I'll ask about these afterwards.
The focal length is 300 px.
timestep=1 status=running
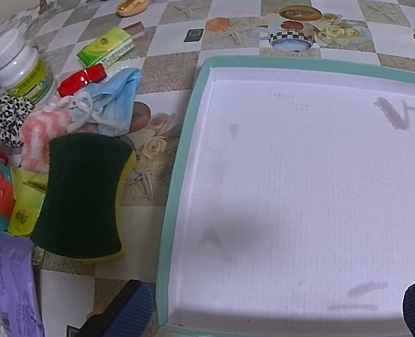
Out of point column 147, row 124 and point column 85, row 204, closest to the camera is point column 85, row 204.
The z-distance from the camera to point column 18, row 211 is 0.238 m.
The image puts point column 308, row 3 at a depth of 0.342 m.
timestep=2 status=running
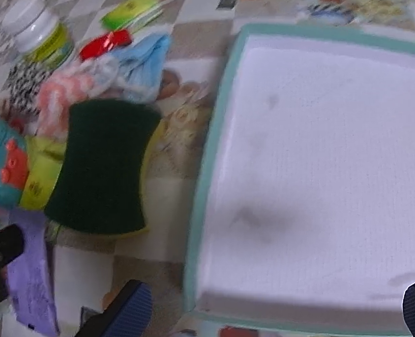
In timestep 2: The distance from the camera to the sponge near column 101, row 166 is 0.198 m.
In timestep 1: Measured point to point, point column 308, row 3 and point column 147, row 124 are 0.260 m apart.
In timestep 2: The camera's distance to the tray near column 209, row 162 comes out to 0.201 m.
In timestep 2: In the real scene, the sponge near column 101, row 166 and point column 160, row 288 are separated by 0.092 m, point to point.
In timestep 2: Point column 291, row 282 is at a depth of 0.177 m.
